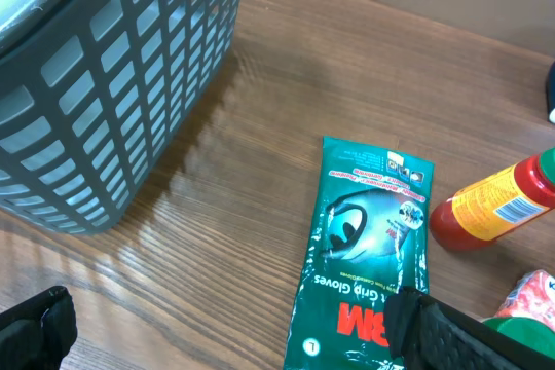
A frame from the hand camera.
**The grey plastic basket located at (45, 116) stays put while the green cap located at (548, 154) is moved to it. Is that move closer to the camera or farther from the camera?**
closer

**Toward which side of the frame must the grey plastic basket located at (45, 116) be moved to get to the green cap located at (548, 154)? Say left or right.**
right

**is the teal packet on the left or right of the robot's hand in this shot?**
right

**To get to the grey plastic basket located at (45, 116), does the teal packet need to travel up or down in the frame?**
up

**is the teal packet closer to the camera than the grey plastic basket located at (45, 116) or farther? one word please**
farther

**Compared to the teal packet, is the green cap located at (548, 154) down or up on screen?**
up

